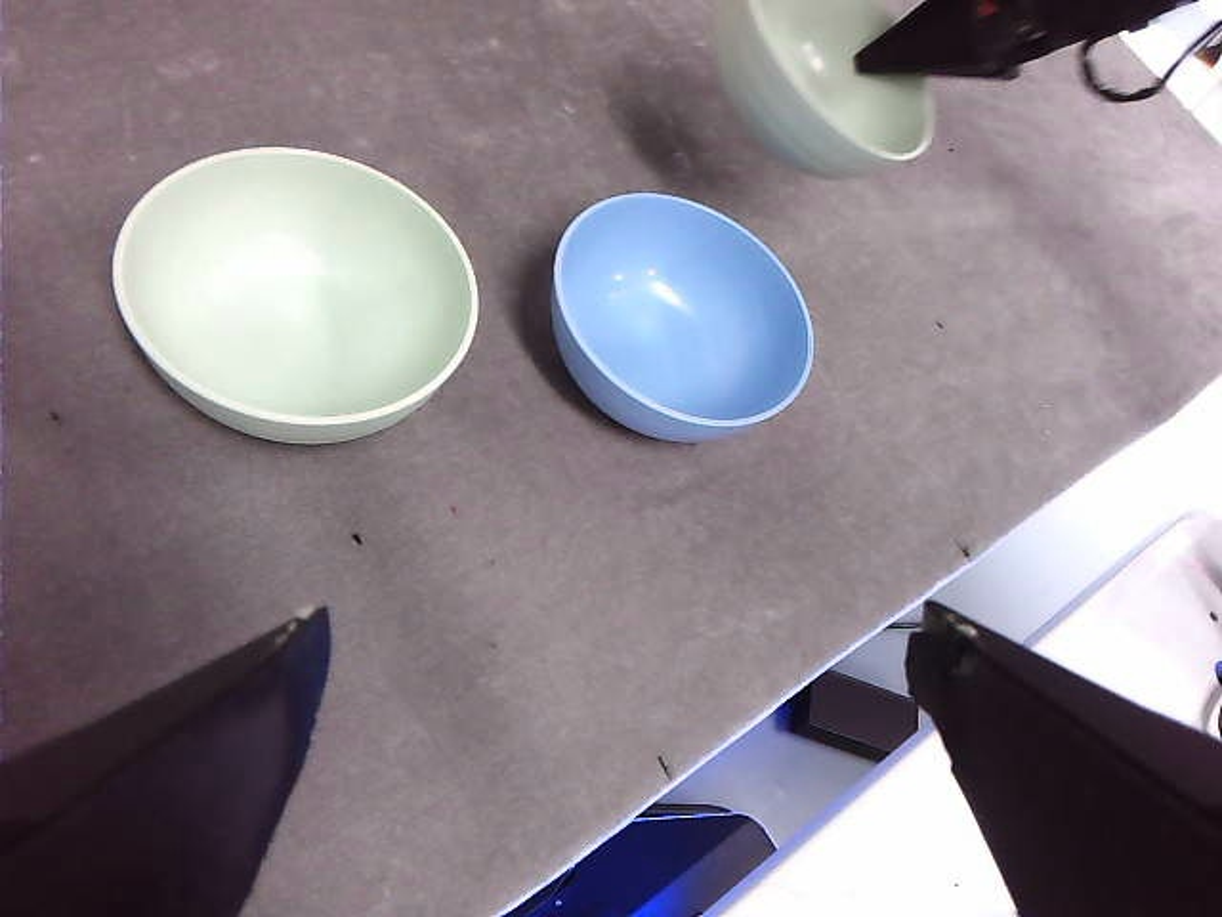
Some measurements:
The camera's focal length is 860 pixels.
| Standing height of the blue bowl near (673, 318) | 57 millimeters. |
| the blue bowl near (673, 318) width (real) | 134 millimeters. |
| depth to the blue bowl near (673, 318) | 477 millimeters. |
